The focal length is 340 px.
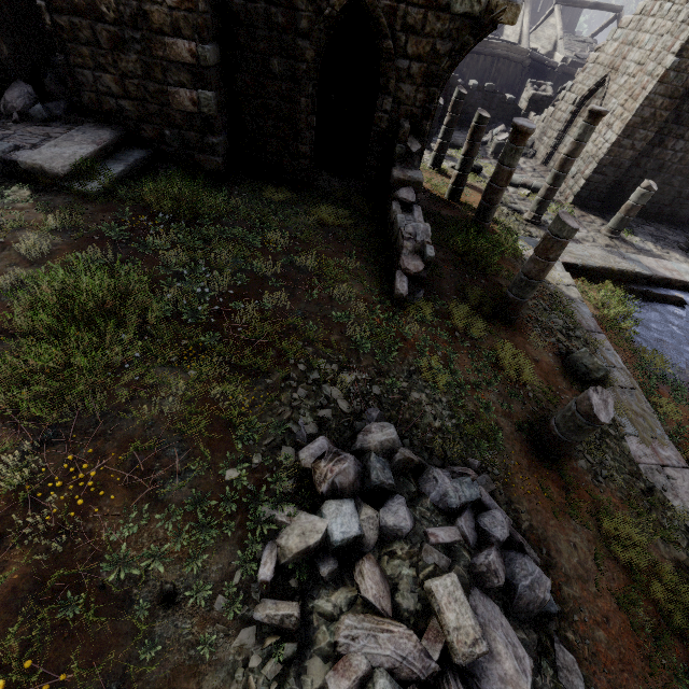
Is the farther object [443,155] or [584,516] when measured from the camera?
[443,155]

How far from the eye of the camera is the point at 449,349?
6691 mm

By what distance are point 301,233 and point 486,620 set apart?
712 centimetres

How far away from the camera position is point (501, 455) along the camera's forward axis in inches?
223

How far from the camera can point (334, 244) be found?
7.71m

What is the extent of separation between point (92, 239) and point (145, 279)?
1.66 meters

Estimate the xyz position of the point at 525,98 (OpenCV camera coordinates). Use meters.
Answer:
(11.20, -15.18, 21.27)

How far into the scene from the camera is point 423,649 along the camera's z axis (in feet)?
10.1

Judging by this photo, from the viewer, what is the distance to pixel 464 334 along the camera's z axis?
7.25m

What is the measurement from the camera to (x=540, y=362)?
7703 mm

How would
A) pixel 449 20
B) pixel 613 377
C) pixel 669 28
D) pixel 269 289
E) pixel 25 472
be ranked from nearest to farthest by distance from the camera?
pixel 25 472, pixel 269 289, pixel 449 20, pixel 613 377, pixel 669 28

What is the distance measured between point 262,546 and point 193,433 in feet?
4.56

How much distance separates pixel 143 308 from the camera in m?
4.85

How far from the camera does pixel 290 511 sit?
12.4 ft

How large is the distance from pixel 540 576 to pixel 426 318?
14.1ft

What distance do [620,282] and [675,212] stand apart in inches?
322

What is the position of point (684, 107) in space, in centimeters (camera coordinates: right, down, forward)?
(1293, -903, 1311)

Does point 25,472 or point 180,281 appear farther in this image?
point 180,281

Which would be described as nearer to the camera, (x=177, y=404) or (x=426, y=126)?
(x=177, y=404)

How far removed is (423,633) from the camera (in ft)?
11.1

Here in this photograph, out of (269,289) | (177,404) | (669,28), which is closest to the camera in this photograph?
(177,404)

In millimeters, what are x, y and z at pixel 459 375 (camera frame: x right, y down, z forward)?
(2079, 556, 6246)

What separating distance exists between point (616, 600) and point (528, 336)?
5.16m
